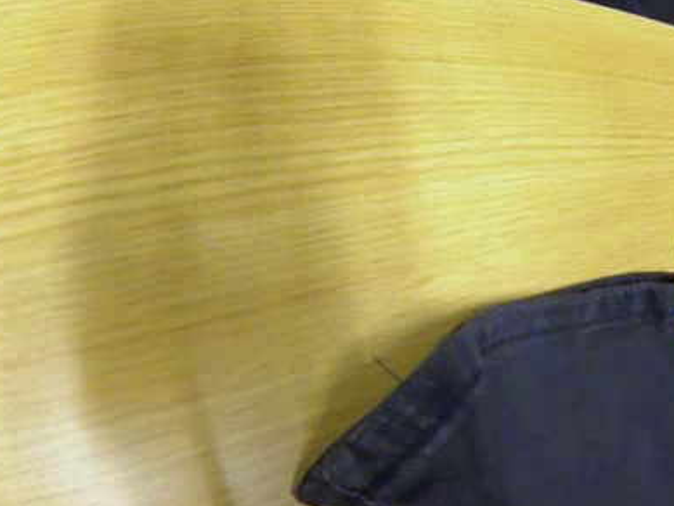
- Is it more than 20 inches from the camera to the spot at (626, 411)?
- No
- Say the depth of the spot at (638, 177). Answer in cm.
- 22.8 centimeters
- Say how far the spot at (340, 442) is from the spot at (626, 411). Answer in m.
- 0.112 meters
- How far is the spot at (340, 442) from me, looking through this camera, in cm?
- 14.2 centimeters
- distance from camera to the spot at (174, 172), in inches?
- 6.2 inches
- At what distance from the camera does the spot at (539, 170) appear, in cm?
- 20.6 centimeters
